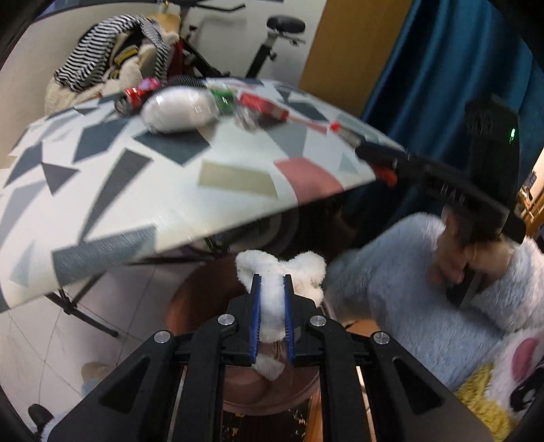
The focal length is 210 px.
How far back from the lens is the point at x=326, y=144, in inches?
13.4
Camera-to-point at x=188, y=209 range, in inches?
7.3
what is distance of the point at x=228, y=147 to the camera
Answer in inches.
10.5
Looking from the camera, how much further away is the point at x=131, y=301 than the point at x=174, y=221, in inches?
13.8
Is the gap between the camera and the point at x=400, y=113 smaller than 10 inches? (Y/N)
N
